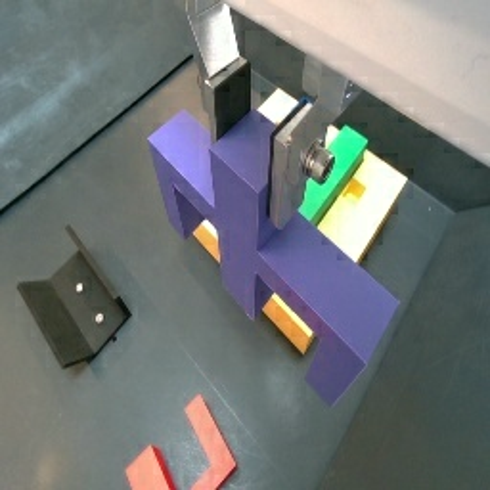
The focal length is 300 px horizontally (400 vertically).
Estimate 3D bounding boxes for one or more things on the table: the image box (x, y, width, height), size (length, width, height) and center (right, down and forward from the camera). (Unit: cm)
1. black metal bracket: [17, 226, 113, 142], [12.2, 8.7, 4.5], [-22.5, 5.5, 38.8] cm

